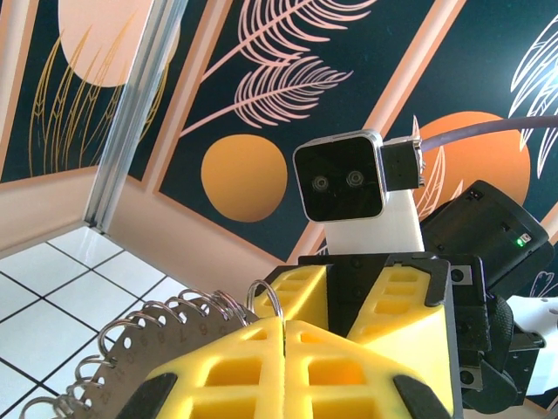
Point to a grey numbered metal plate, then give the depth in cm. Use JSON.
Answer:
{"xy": [131, 360], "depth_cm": 11.8}

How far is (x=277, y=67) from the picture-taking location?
617 mm

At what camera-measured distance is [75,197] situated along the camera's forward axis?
679mm

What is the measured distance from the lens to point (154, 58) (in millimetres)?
636

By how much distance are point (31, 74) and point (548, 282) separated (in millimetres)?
891

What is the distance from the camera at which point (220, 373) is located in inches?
2.82

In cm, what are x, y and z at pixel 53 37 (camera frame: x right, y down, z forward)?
(-30.0, -23.3, 45.7)

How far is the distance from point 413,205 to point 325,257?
0.052 meters

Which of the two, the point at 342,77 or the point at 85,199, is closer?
the point at 342,77

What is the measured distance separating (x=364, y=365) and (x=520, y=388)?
0.258m

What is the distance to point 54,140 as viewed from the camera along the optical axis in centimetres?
55.1

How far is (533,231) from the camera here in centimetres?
21.1

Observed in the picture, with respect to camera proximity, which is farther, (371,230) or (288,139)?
(288,139)

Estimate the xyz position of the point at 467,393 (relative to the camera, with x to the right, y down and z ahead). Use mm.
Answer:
(129, 123, 232)

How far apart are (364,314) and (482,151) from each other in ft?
1.930

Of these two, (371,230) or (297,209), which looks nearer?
(371,230)

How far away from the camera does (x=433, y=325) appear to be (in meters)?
0.105

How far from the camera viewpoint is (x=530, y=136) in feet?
1.849
